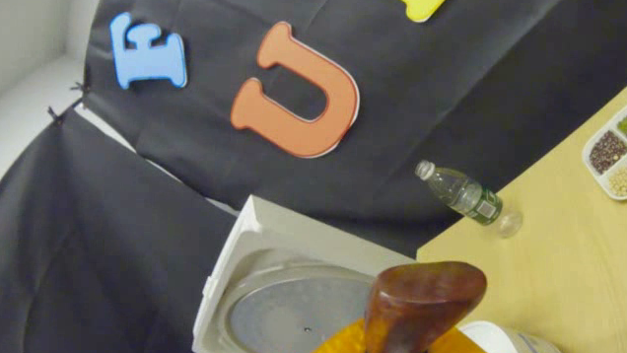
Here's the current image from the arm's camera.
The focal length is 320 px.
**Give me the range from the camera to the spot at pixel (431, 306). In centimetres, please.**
~6.9 cm.

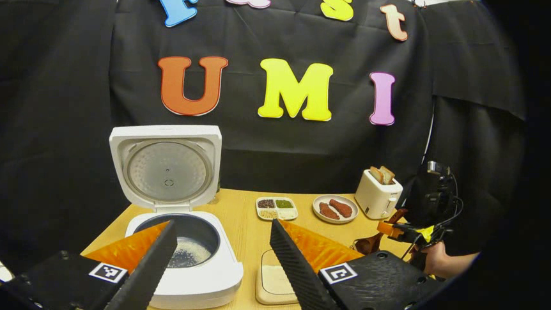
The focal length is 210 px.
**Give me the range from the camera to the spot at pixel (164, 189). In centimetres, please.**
~43.8 cm.

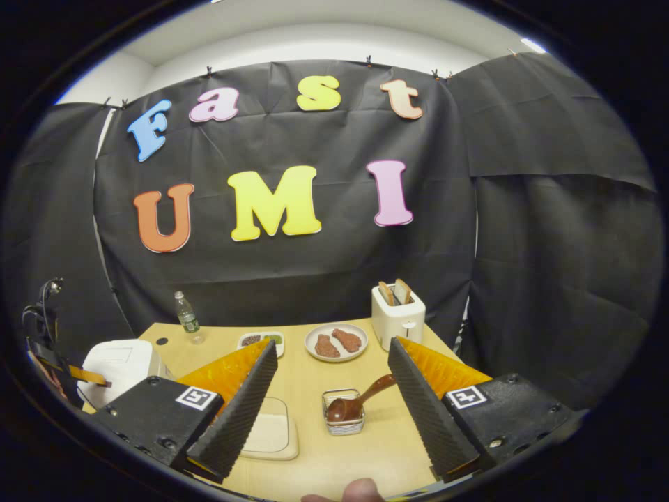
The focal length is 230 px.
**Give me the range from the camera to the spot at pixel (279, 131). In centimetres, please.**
~79.7 cm.

